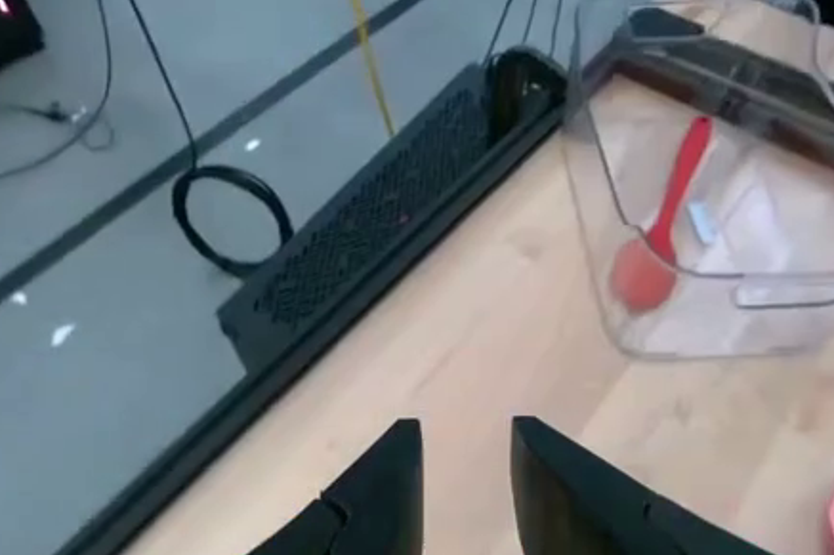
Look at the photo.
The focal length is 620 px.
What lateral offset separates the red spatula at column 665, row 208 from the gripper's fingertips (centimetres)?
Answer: Right: 18.4 centimetres
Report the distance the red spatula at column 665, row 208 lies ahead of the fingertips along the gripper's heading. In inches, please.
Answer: About 14.5 inches
